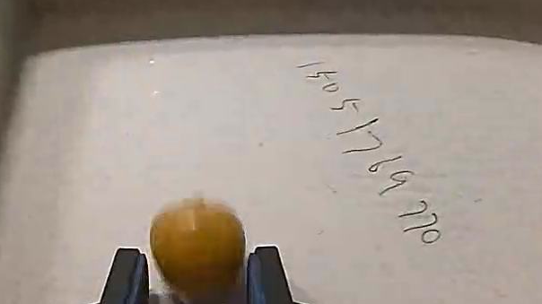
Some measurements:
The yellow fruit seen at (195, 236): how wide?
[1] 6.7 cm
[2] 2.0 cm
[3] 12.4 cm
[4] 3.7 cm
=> [2]
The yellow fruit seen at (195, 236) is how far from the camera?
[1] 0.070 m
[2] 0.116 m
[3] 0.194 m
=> [2]
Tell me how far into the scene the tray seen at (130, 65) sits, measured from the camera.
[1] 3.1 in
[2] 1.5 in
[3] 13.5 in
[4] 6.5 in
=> [4]
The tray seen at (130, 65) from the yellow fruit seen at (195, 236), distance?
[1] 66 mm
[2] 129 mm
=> [1]
